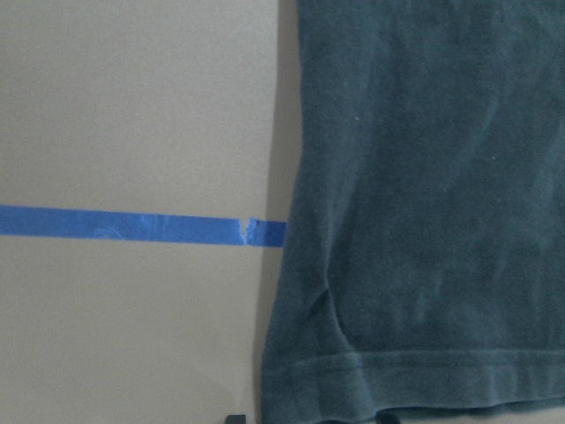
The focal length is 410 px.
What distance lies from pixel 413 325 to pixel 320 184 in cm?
7.1

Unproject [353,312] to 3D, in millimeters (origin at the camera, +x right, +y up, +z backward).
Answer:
(28, -39, -163)

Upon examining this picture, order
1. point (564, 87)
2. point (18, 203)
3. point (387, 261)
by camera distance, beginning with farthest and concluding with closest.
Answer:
point (564, 87) → point (387, 261) → point (18, 203)

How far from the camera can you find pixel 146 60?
5.93 inches

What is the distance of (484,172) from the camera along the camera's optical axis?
183 mm

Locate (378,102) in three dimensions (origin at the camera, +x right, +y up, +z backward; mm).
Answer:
(40, 46, -171)

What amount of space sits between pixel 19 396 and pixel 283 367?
3.56 inches

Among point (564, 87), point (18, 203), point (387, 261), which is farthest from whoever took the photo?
point (564, 87)

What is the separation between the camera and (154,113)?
0.151 m

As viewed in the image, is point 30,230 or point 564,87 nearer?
point 30,230

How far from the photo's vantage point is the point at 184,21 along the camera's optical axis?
0.507ft

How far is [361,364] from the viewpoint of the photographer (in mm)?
162

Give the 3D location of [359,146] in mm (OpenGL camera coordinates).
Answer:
(31, 28, -168)

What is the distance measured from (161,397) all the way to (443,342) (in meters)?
0.114

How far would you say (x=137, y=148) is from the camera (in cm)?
14.9

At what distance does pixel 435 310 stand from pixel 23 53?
0.605 ft

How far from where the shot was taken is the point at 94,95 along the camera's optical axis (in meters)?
0.146

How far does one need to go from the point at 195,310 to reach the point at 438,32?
15.5 centimetres

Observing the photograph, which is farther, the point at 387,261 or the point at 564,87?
the point at 564,87

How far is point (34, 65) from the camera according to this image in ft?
0.465

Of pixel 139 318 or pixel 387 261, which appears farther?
pixel 387 261

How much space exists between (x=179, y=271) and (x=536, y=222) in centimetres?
15.9

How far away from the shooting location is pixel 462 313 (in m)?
0.176
